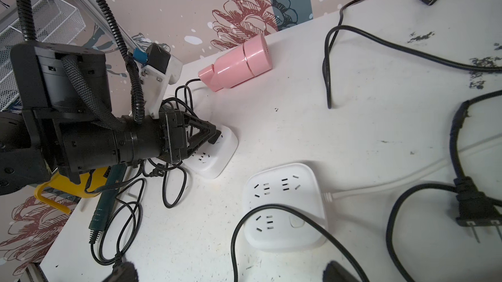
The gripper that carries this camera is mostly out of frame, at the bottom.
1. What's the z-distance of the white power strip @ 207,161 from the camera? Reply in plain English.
I'd say 33.7 cm.
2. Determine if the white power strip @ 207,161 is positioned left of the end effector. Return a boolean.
true
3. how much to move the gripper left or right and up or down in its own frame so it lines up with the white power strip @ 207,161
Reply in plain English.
Go 4.1 cm to the left and 6.1 cm down.
